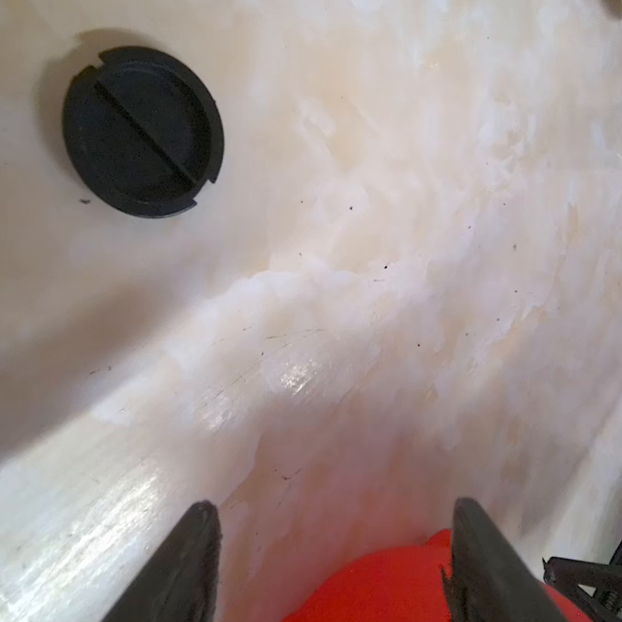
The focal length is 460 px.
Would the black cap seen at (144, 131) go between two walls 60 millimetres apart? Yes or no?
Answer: yes
